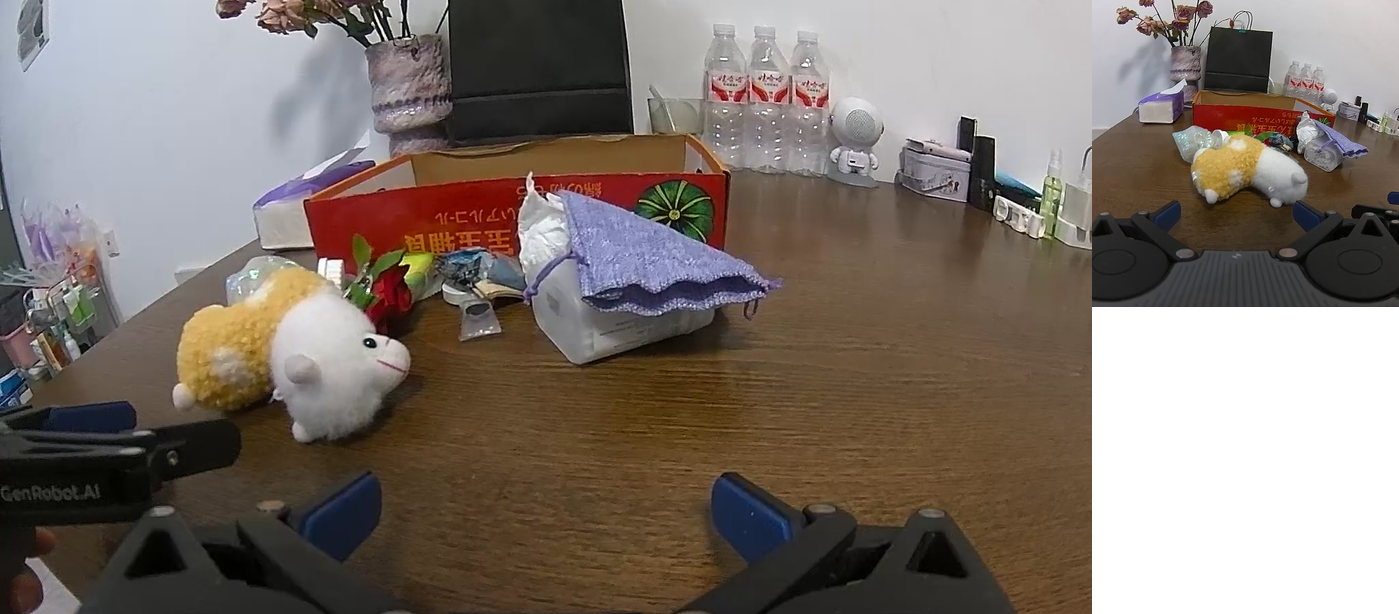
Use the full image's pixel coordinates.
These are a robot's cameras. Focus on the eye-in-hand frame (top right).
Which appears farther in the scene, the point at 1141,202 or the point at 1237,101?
the point at 1237,101

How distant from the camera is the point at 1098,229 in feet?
0.202

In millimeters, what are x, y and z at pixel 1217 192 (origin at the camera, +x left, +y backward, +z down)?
(29, -180, 40)

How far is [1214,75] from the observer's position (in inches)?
25.18

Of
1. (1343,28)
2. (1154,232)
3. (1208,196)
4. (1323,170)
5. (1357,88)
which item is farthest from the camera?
(1357,88)

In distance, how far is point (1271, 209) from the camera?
19.8 cm

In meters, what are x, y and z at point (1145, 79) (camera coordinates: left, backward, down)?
(0.482, -0.706, -0.367)

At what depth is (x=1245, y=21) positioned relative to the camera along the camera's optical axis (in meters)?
0.635

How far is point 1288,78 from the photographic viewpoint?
2.470ft

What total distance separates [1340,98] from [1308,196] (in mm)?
835

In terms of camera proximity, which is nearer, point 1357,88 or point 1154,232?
point 1154,232

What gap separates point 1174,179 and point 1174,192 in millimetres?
26

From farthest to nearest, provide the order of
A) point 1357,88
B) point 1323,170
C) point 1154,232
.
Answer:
point 1357,88, point 1323,170, point 1154,232

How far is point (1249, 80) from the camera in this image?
26.10 inches

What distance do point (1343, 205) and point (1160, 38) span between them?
0.915m

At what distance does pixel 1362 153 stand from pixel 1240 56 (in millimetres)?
566

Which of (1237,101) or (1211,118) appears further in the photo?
(1237,101)

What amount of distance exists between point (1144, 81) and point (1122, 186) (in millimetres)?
727

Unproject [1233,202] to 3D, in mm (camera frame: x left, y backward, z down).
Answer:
(14, -203, 58)

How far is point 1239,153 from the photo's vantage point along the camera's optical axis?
0.644 feet

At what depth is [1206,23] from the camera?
622 mm

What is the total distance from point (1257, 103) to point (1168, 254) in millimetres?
554

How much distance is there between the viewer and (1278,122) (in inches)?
14.47
